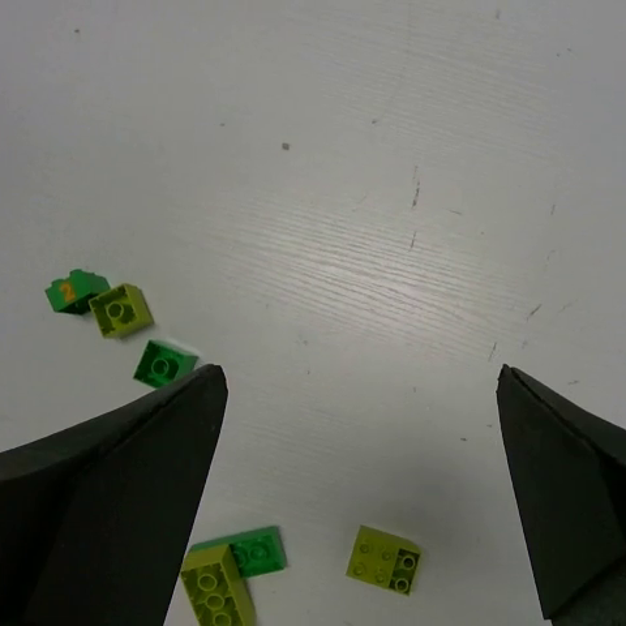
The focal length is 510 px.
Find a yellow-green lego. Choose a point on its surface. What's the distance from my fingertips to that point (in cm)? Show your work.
Where the fingertips would meet: pixel (360, 377), depth ≈ 14.9 cm
Yellow-green lego: pixel (215, 587), depth ≈ 35.3 cm
Forward = object depth − fingertip depth = 35.3 − 14.9 = 20.4 cm
Right of the fingertips ≈ -11.0 cm
Down from the fingertips ≈ 16.9 cm
Distance = √(forward² + right² + down²) = √(20.4² + (-11.0)² + 16.9²) = 28.7 cm
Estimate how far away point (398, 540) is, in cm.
37.1
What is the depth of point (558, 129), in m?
0.396
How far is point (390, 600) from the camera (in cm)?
37.5
